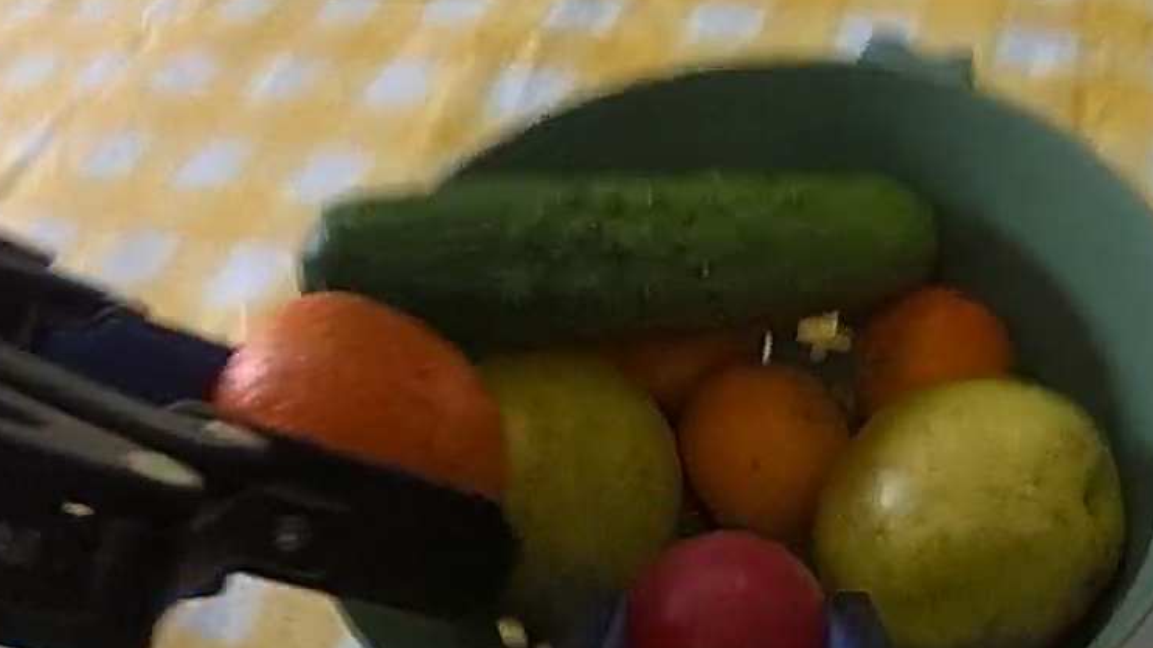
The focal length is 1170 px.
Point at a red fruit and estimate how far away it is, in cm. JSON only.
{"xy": [725, 634], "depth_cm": 13.7}
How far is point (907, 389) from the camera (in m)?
0.284
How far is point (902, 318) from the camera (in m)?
0.293
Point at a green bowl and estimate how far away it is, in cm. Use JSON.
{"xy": [1138, 261], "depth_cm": 25.5}
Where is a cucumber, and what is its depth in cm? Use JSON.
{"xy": [626, 255], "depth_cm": 25.4}
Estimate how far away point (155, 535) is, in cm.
9.4
